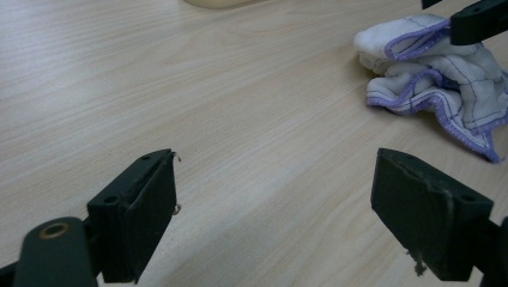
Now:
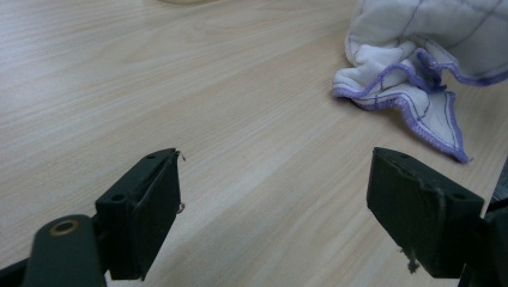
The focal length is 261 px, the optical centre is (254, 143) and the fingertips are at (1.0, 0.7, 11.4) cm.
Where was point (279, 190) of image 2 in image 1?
[312, 186]
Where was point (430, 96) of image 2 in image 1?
[464, 96]
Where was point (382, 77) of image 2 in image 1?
[414, 84]
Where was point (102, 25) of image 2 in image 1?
[143, 29]
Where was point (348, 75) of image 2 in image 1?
[382, 84]
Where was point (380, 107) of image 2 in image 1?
[416, 110]
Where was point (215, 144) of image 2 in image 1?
[248, 142]
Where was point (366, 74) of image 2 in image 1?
[400, 83]
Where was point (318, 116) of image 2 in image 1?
[348, 116]
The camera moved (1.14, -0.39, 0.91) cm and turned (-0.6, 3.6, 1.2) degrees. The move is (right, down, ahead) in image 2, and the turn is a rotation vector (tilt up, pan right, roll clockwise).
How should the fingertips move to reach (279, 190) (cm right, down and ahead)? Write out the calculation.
Match in image 1: (312, 186)
Lens distortion: small
Corrected for the turn = (312, 186) rotated by (0.6, -3.6, -1.2) degrees = (296, 182)
Disparity in x = 296 - 279 = 17 px
Pixels from centre = 296 - 254 = 42 px
Depth = (focal length × move right - pixels from centre × move ahead) / disparity = (261 × 1.14 - 42 × 0.91) / 17 = (297.54 - 38.22) / 17 = 259.32 / 17 = 15.3 cm
Right of the camera = (x - centre x) × depth / focal length = (279 - 254) × 15.3 / 261 = 1.5 cm
Down from the camera = (y - centre y) × depth / focal length = (190 - 143) × 15.3 / 261 = 2.8 cm
From the fingertips = (right, down, depth) - fingertips = (1.5, 2.8, 15.3) - (1.0, 0.7, 11.4) = (0.5, 2.1, 3.9) cm
Would closing now pinch that exact spot? no
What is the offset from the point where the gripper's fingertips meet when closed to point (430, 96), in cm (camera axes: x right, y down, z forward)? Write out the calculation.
Match in image 1: (464, 96)
Lens distortion: small
Corrected for the turn = (464, 96) rotated by (0.6, -3.6, -1.2) degrees = (438, 91)
Disparity in x = 438 - 430 = 8 px, too small to triangulate
Estimated depth ≈ 20.3 cm
Right of the camera ≈ 13.9 cm
Down from the camera ≈ -3.7 cm
From the fingertips = (right, down, depth) - fingertips = (13.9, -3.7, 20.3) - (1.0, 0.7, 11.4) = (12.9, -4.4, 8.9) cm
Would closing now pinch that exact spot? no
